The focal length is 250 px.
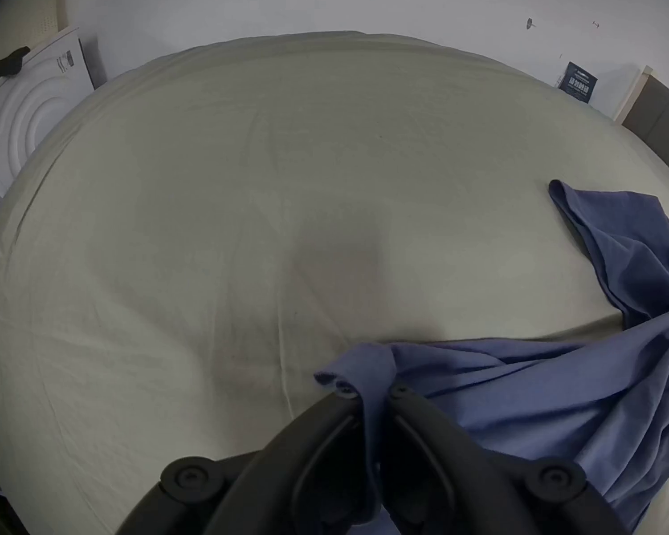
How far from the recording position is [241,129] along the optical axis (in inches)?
7.35

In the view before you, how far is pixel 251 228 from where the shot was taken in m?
0.133

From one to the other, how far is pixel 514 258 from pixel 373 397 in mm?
109

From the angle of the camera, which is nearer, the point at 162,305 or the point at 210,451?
the point at 210,451

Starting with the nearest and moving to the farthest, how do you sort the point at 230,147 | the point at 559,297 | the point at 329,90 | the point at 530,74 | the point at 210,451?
the point at 210,451 → the point at 559,297 → the point at 230,147 → the point at 329,90 → the point at 530,74

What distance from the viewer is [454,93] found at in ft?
0.783

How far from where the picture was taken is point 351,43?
0.375m

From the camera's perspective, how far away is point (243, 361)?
100mm

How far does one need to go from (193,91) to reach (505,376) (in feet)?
1.400

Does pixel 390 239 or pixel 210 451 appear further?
pixel 390 239

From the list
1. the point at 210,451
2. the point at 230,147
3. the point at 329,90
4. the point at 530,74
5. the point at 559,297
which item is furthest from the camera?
the point at 530,74

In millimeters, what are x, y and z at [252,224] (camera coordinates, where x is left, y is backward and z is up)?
(45, -134, 23)

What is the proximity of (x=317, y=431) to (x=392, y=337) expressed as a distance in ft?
0.168

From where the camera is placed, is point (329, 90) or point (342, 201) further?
point (329, 90)

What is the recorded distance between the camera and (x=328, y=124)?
0.607ft

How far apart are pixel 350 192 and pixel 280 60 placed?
0.333m

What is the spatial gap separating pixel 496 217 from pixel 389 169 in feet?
0.252

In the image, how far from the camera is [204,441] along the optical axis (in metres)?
0.083

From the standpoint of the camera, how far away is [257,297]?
11.4 cm

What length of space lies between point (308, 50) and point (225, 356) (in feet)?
1.579

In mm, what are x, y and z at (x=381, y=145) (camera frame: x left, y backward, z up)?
(-33, -169, 89)

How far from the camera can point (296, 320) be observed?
10.8cm

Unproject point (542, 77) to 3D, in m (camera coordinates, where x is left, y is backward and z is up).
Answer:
(-0.707, -0.512, 0.695)
